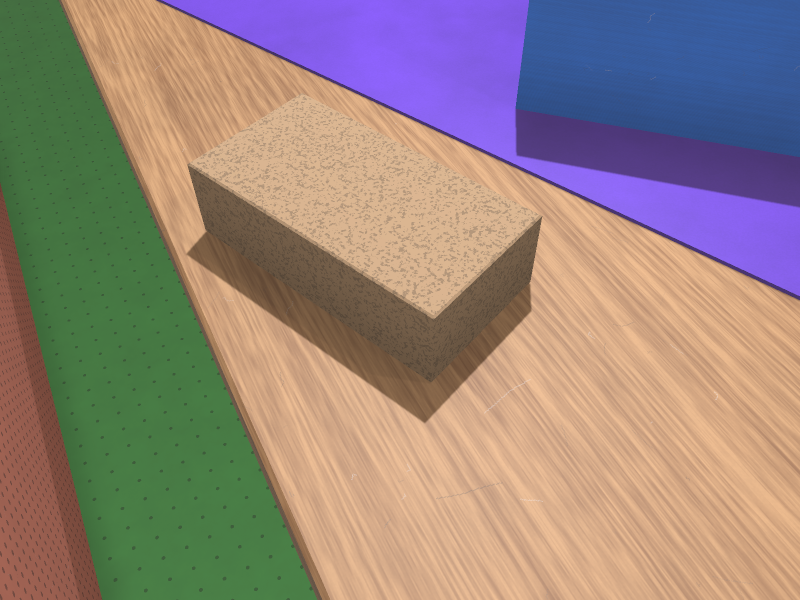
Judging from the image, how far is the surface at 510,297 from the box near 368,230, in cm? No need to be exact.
6 centimeters.
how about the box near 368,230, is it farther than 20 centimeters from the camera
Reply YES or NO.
YES.
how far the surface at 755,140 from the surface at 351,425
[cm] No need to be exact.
24 centimeters.
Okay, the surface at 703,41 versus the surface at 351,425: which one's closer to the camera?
The surface at 351,425.
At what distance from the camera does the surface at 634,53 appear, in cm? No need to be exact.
34 centimeters.
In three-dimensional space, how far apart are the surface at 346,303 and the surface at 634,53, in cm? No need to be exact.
18 centimeters.
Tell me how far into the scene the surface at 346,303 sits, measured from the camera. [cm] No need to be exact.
28 centimeters.
